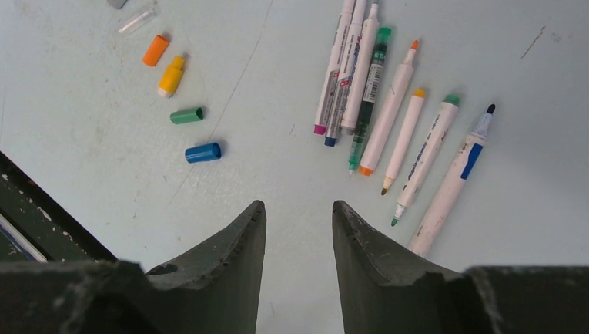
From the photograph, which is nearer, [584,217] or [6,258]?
[584,217]

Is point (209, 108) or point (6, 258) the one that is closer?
point (209, 108)

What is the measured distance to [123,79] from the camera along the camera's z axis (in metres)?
0.346

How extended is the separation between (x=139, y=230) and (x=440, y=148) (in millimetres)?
309

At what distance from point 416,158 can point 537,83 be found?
0.329 ft

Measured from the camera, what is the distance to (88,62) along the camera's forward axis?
35.7 cm

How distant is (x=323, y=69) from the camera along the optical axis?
284 mm

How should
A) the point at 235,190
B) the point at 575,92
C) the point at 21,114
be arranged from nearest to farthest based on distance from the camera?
the point at 575,92 → the point at 235,190 → the point at 21,114

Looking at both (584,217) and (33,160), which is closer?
(584,217)

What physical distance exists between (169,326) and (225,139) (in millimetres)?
273

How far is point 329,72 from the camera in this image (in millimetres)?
273

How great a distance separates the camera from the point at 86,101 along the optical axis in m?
0.363

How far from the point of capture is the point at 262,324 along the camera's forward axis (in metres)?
0.322

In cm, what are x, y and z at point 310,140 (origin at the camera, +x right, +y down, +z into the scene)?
(1.4, -2.4, 29.2)

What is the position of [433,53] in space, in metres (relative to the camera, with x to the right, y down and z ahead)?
(0.109, -0.089, 0.257)

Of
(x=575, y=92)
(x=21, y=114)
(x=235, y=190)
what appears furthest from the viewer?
(x=21, y=114)

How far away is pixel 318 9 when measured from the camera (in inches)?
11.04

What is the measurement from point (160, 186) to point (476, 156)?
0.962 feet

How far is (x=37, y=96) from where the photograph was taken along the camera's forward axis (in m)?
0.383

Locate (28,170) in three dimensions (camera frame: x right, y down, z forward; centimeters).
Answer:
(-31.8, 0.4, 39.7)

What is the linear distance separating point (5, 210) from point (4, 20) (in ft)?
0.742

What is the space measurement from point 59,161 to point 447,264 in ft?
1.380

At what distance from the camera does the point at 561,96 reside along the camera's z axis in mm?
234
